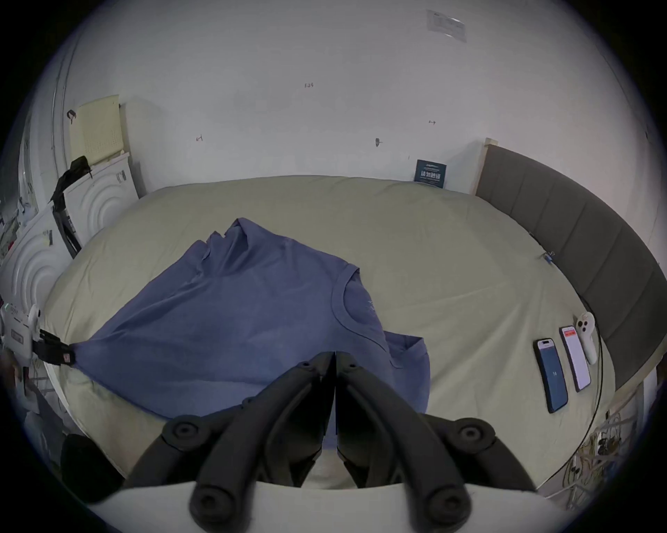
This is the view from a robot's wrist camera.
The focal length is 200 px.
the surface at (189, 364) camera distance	20cm
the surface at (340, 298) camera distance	28cm
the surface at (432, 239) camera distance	45cm
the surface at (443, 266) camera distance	38cm
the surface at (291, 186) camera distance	75cm
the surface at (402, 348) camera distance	23cm
